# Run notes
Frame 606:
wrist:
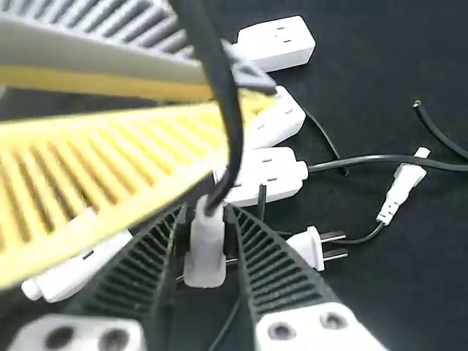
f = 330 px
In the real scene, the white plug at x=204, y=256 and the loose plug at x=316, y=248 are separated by 0.084 metres, point to point.
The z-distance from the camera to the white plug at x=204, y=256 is 0.118 metres.
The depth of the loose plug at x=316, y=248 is 0.179 metres.
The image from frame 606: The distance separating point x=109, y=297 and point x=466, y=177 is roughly 0.233 metres.
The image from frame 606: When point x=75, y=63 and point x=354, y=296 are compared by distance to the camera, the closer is point x=75, y=63.
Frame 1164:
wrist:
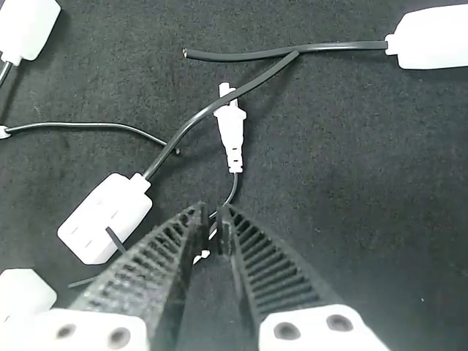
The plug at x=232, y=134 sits 0.194 metres from the camera.
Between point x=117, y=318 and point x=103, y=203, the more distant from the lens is point x=103, y=203.
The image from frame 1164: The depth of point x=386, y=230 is 0.181 metres.
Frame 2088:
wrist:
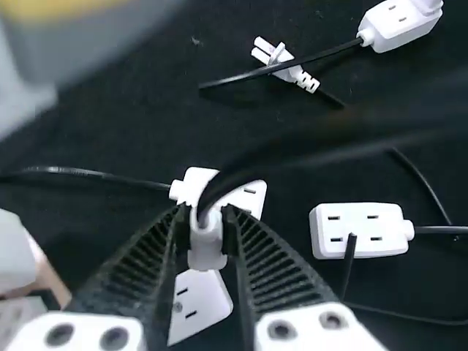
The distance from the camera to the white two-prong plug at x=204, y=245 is 0.123 metres.
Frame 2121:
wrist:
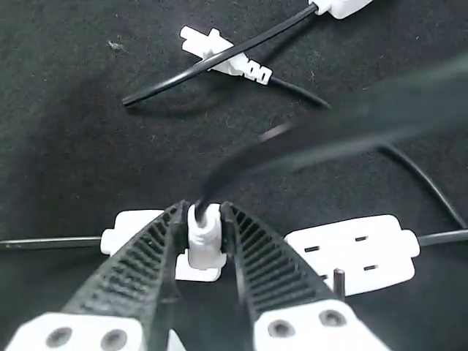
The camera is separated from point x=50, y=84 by 0.201 metres.
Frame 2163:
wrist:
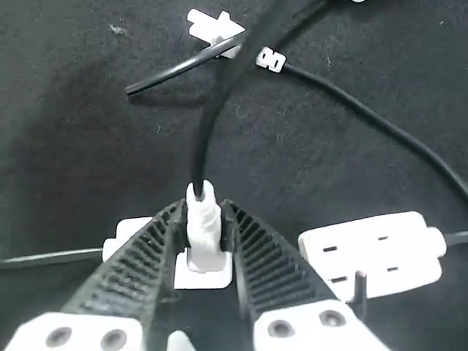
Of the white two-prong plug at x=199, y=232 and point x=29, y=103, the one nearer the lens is the white two-prong plug at x=199, y=232.
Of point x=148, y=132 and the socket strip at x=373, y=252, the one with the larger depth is point x=148, y=132.
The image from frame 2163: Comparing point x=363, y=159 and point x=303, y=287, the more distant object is point x=363, y=159.
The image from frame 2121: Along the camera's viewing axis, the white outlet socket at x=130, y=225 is 0.152 metres out.
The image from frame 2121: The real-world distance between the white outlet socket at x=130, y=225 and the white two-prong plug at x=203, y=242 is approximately 0.048 metres.
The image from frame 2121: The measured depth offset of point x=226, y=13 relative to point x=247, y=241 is 0.095 metres.
